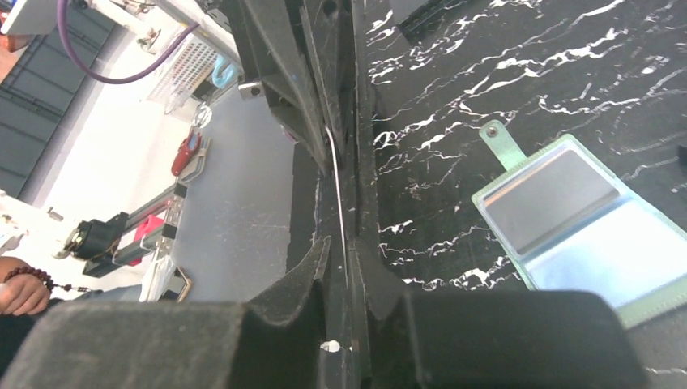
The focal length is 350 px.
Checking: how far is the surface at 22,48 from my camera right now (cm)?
203.3 cm
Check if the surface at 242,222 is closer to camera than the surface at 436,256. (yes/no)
no
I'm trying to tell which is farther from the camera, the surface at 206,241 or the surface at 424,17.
the surface at 206,241
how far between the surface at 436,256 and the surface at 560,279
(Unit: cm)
11.3 cm
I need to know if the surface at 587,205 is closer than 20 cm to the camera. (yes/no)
no
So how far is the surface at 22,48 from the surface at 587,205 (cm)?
285.6 cm
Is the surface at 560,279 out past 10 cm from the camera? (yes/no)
yes
